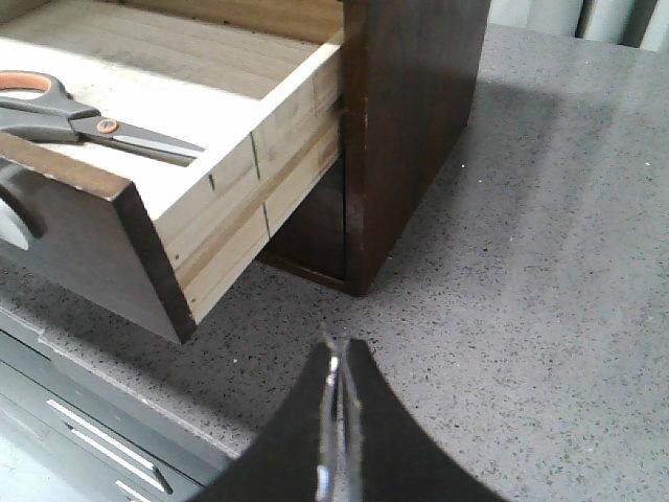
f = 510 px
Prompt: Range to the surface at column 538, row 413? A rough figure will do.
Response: about 291 mm

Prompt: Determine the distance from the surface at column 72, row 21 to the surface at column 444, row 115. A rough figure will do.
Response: about 297 mm

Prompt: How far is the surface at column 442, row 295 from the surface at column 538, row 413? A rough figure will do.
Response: about 95 mm

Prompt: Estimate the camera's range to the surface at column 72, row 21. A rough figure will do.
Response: about 398 mm

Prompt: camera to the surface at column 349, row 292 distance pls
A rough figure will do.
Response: about 352 mm

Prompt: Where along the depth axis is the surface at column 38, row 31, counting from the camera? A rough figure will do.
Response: about 388 mm

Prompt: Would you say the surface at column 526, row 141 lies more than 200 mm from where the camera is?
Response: yes

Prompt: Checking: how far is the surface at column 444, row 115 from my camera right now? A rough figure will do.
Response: about 404 mm

